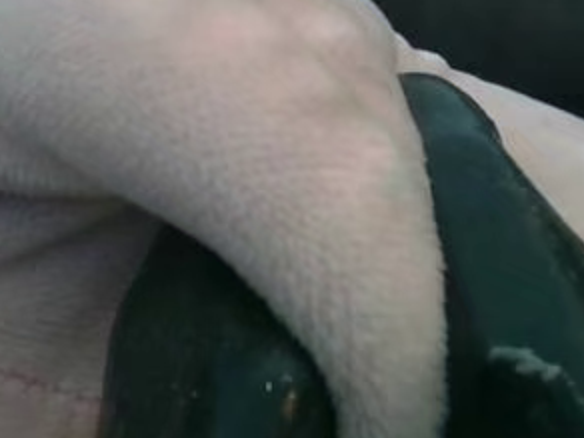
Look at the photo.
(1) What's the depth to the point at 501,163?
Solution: 6.9 centimeters
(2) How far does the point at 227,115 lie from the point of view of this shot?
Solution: 5.7 centimeters
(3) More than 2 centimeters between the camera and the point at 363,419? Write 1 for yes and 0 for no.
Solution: 1
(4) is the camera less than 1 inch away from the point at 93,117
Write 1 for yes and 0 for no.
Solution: 0
